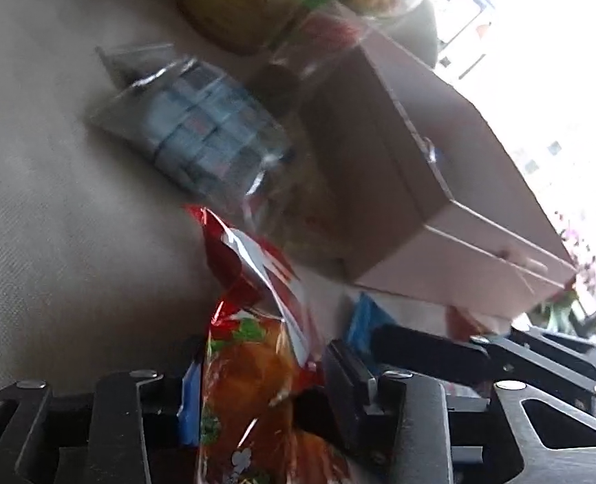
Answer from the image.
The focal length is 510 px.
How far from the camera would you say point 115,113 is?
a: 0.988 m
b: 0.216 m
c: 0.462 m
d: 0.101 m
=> b
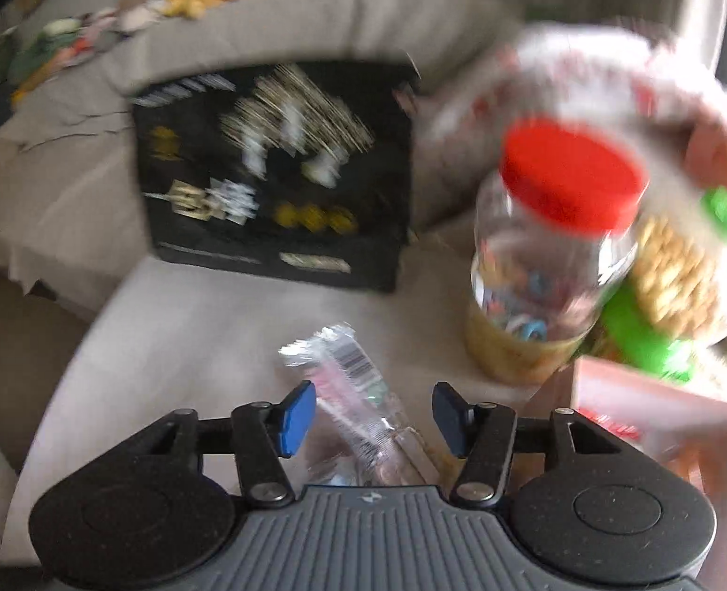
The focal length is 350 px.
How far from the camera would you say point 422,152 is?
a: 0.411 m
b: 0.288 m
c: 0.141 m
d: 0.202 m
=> b
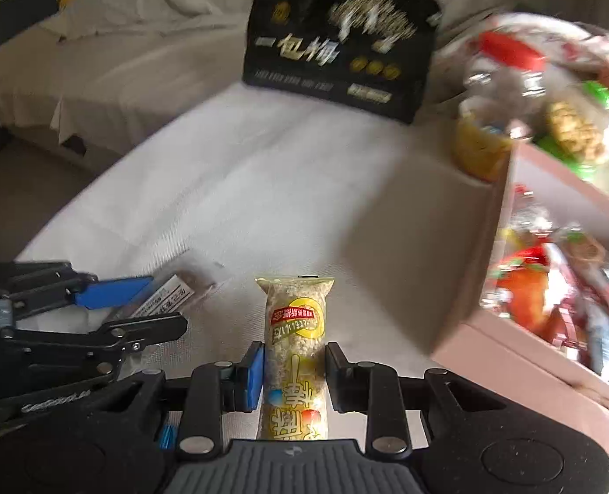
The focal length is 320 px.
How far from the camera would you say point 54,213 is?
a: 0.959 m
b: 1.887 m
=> a
